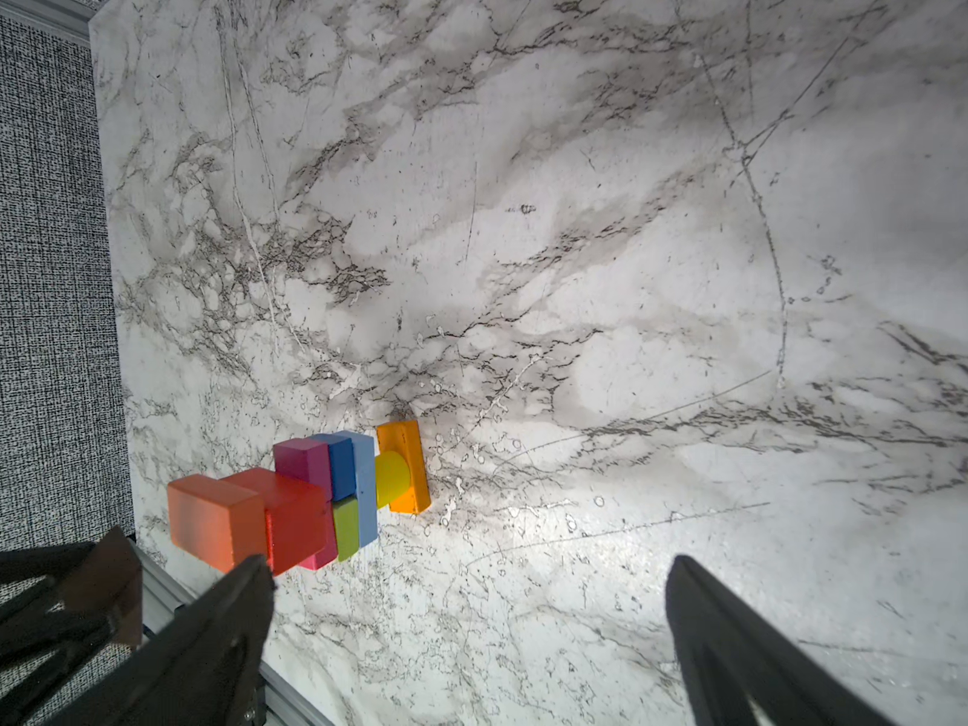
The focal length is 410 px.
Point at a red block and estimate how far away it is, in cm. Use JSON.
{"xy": [296, 503], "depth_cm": 18.9}
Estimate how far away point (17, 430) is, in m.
0.56
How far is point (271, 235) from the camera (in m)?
0.36
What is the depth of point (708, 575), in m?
0.08
